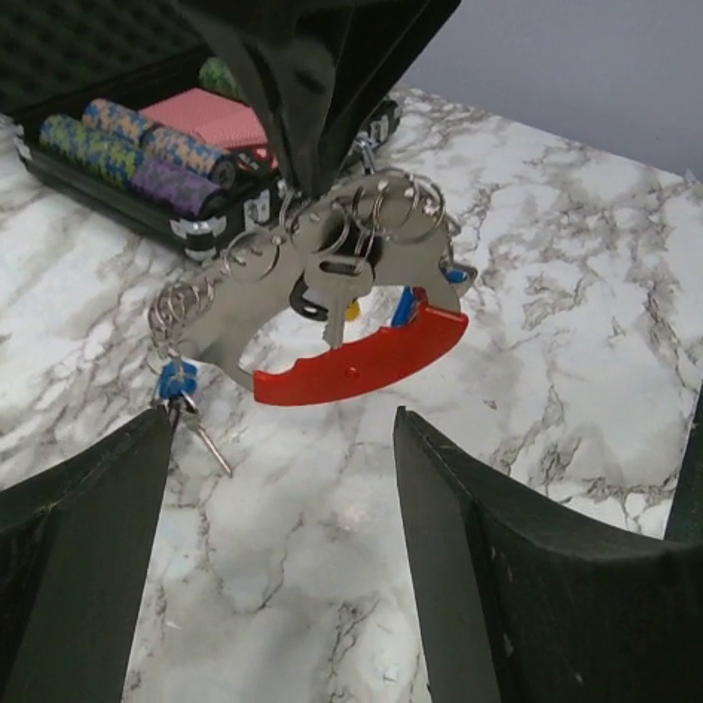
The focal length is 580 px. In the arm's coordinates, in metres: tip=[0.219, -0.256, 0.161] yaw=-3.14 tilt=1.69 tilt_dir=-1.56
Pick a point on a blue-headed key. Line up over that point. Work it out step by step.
Blue-headed key: at (179, 387)
Going straight down, the gripper lands at: (266, 644)
Gap right in the image ≈ -0.053 m
Gap up in the image ≈ 0.118 m
Image right, in the arm's axes = (cos(yaw), sin(yaw)) = (cos(-3.14), sin(-3.14)) = (-1.000, -0.002)
Image up, in the arm's axes = (-sin(yaw), cos(yaw)) = (0.002, -1.000)
Move = gap right · image right + gap up · image up = -0.053 · (-1.000, -0.002) + 0.118 · (0.002, -1.000) = (0.053, -0.118) m
New position = tip + move = (0.219, -0.256) + (0.053, -0.118) = (0.272, -0.374) m
Length of the move = √(0.053² + (-0.118)²) = 0.129 m
Lined up to begin with (within 0.02 m)? 0.129 ≥ 0.02, so no
